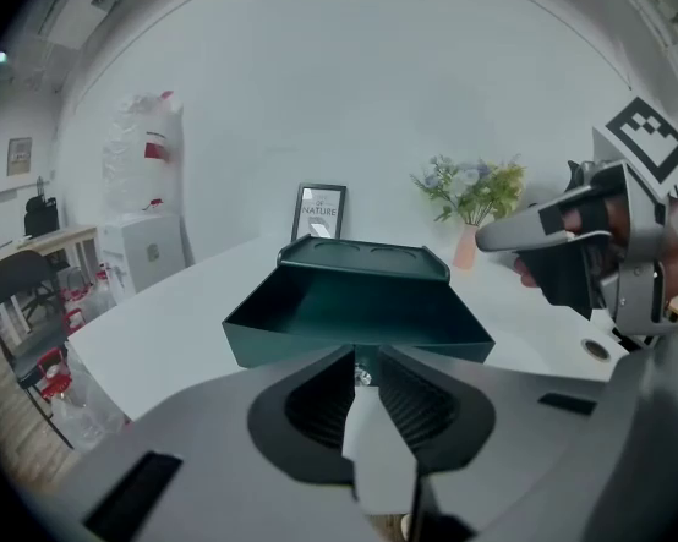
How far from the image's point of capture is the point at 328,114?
46.7 centimetres

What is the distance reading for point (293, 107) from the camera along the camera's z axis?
1.542ft

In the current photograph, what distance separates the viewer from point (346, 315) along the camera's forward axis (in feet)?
0.889

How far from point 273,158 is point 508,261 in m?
0.928

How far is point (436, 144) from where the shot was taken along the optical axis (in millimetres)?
449

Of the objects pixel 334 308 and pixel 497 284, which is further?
pixel 497 284

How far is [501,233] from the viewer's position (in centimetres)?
10.5

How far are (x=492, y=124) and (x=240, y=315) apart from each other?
32.25 inches

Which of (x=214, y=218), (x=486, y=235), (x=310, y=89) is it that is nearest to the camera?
(x=486, y=235)

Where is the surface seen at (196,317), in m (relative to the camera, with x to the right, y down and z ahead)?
(-0.197, 0.066, 0.226)

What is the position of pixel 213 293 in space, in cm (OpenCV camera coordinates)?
(-21.1, 3.9, 28.7)

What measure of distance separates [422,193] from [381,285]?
33.3cm

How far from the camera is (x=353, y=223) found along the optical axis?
1.912 ft

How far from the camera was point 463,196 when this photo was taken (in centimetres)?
36.2

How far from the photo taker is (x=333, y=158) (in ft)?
1.702

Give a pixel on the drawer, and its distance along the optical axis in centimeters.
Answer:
[353,311], 26.8 centimeters

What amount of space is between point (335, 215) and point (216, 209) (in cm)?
48.2

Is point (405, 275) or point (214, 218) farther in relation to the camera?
point (214, 218)
